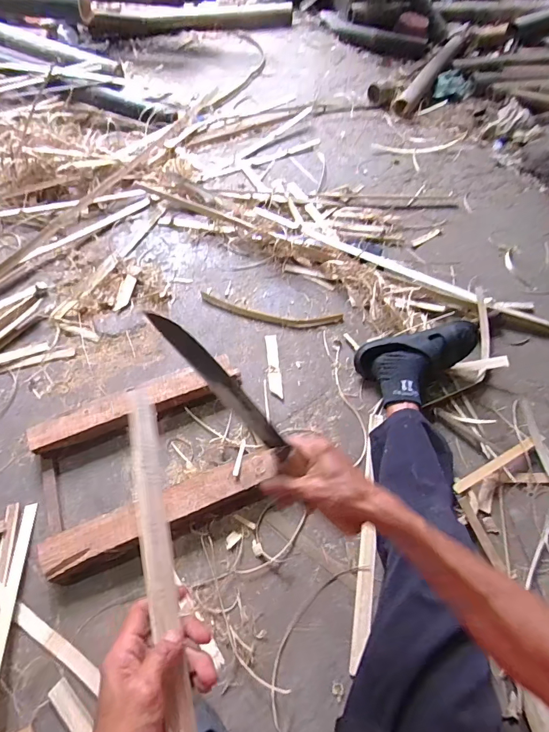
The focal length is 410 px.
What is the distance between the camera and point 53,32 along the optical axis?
191.8 centimetres

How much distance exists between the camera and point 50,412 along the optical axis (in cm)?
82.4

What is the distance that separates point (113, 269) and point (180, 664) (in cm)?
93.2

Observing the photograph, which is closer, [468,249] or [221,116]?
[468,249]

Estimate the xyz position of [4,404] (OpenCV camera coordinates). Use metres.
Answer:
(-0.540, 0.078, 0.823)

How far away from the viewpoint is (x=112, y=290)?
3.351 feet

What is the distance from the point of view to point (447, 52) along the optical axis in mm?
1852

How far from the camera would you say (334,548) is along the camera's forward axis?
67.4 centimetres

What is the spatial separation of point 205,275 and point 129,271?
190mm

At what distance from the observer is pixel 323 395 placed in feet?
2.752

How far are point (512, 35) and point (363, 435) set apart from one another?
8.104ft

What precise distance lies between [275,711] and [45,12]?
8.907ft

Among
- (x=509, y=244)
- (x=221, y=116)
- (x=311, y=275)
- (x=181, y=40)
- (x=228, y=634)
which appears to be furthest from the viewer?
(x=181, y=40)

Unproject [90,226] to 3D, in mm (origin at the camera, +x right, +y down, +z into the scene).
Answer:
(-520, -394, 1163)

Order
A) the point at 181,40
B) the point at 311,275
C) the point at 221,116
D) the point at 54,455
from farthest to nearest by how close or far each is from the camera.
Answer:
the point at 181,40, the point at 221,116, the point at 311,275, the point at 54,455

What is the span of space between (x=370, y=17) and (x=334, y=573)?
255.2cm

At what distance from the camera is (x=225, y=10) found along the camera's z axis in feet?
7.352

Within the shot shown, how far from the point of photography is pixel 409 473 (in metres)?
0.639

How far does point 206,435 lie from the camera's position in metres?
0.780

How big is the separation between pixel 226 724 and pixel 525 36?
9.610 feet

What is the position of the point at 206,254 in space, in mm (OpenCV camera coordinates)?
(-182, -296, 1095)

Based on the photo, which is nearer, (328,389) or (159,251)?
(328,389)

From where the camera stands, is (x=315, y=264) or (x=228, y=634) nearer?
(x=228, y=634)
